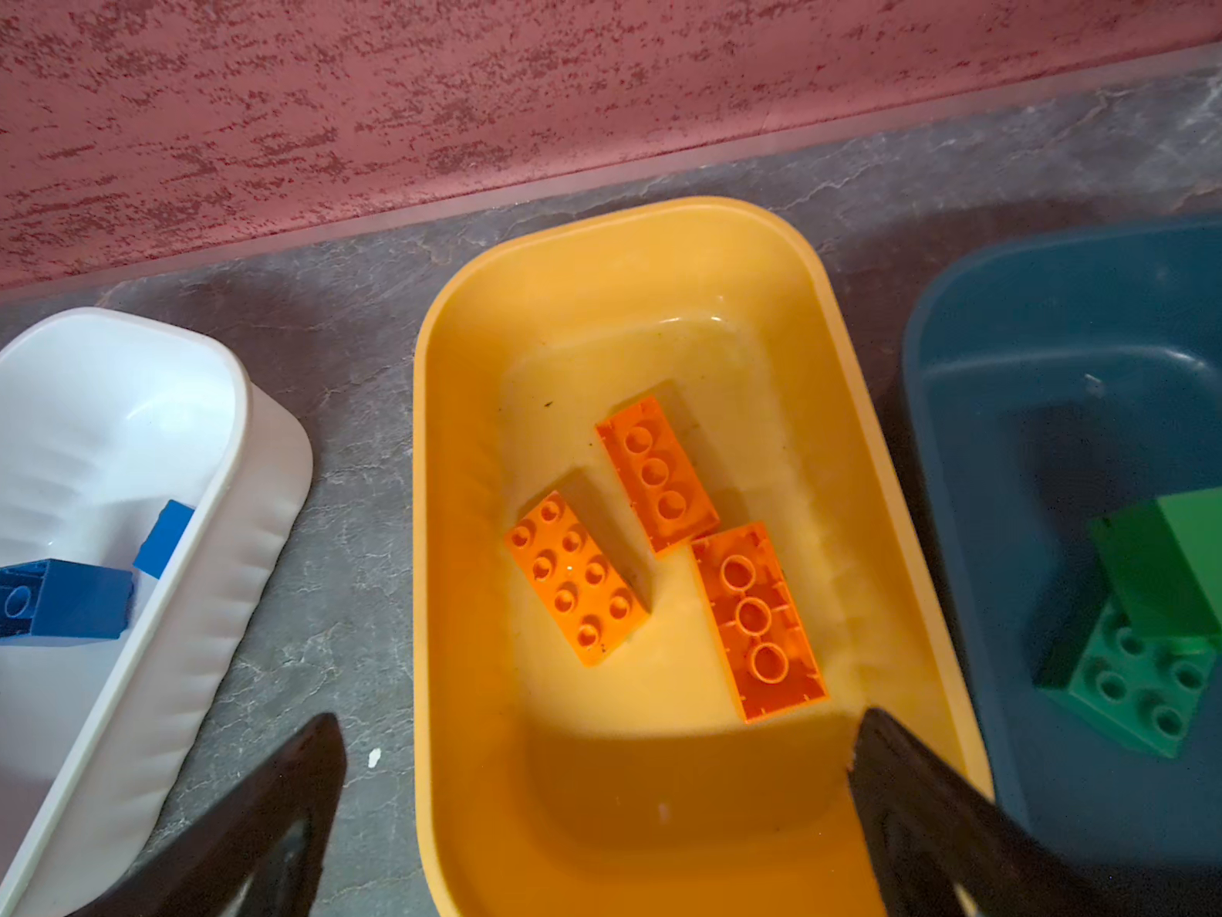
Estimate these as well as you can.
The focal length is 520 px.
Prompt: Scanning the photo from left to right, which object comes up first: the green lego at (1111, 677) or the orange brick at (766, 654)?
Response: The orange brick

Prompt: If the arm must approach the green lego at (1111, 677) from the side without crossing over the orange brick at (766, 654) in the image, should it come from the left or right?
Response: Right

